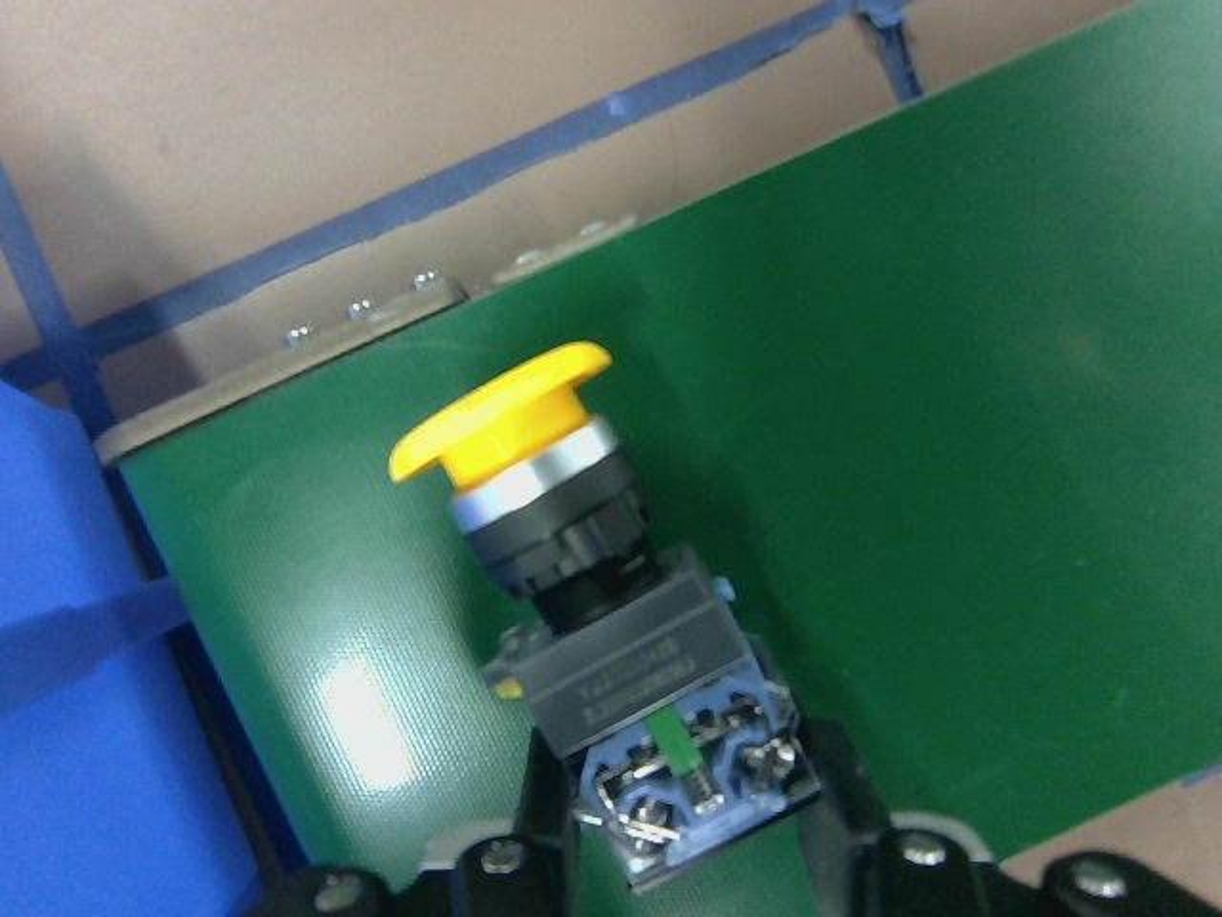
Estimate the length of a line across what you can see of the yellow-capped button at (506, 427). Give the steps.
Physical size: about 1.2 cm
Opposite edges: (483, 387), (523, 456)
Apparent size = sqrt((523 - 483)^2 + (456 - 387)^2) = 80 px
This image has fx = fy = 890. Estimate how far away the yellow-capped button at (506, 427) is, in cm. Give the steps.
Distance from the camera = focal length * physical size / apparent size = 890 * 1.2 / 80 = 13.3 cm
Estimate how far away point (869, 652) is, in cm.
19.5
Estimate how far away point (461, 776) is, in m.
0.191
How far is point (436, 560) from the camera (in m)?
0.187
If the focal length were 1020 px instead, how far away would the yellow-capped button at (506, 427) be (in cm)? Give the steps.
Distance from the camera = focal length * physical size / apparent size = 1020 * 1.2 / 80 = 15.3 cm
